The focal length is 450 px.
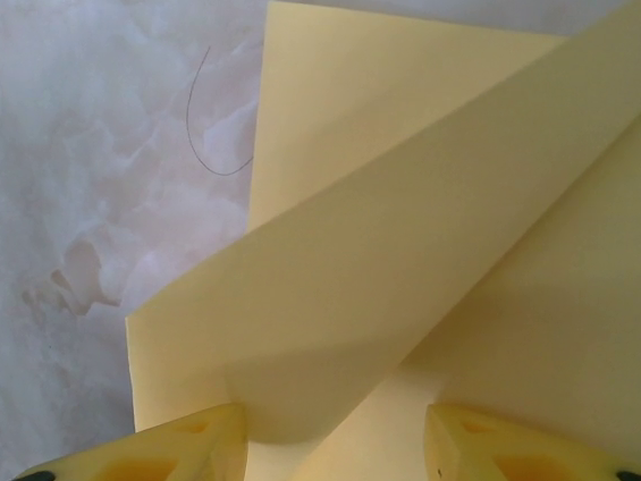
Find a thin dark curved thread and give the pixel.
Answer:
[187,121]

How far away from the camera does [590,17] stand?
6.7 cm

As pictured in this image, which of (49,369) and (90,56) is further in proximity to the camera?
(49,369)

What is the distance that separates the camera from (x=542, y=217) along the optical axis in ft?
0.246

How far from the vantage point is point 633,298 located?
0.069 metres

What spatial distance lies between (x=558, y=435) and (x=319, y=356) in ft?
0.156

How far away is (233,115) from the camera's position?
110 mm

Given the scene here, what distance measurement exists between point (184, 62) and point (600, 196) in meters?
0.099

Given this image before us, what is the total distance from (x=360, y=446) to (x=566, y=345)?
0.182ft

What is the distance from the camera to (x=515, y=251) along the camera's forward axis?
78 millimetres

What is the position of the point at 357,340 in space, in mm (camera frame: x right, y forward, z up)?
(8, 89, -20)

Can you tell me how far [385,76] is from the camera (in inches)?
3.39

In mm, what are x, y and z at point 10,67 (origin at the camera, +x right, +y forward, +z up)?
(-110, 163, 62)

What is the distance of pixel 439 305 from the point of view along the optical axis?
3.40 inches

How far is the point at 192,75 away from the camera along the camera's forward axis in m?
0.115

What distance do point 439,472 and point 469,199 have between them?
0.050m

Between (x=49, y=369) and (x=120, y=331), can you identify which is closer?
(x=120, y=331)

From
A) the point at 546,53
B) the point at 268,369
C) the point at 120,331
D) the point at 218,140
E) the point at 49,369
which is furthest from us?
the point at 49,369
